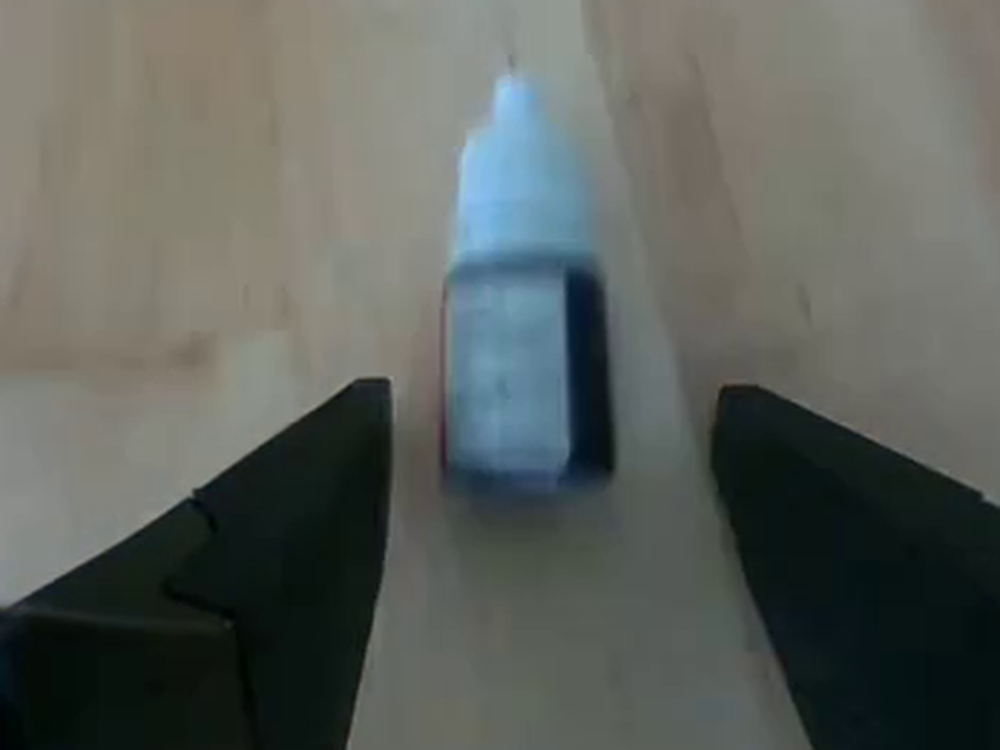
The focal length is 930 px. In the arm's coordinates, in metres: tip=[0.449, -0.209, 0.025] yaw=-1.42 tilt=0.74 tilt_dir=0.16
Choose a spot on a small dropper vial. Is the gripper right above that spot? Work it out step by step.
Small dropper vial: at (524, 320)
Going straight down, the gripper lands at: (559, 420)
Error right in the image ~ -0.004 m
Error up in the image ~ 0.008 m
Image right, in the arm's axes = (cos(yaw), sin(yaw)) = (cos(-1.42), sin(-1.42)) = (0.150, -0.989)
Image up, in the arm's axes = (-sin(yaw), cos(yaw)) = (0.989, 0.150)
Move = error right * image right + error up * image up = -0.004 * (0.150, -0.989) + 0.008 * (0.989, 0.150) = (0.007, 0.005) m
New position = tip + move = (0.449, -0.209) + (0.007, 0.005) = (0.456, -0.204) m
Length of the move = sqrt(0.007**2 + 0.005**2) = 0.009 m
Lined up (within 0.02 m)? 0.009 < 0.02, so yes
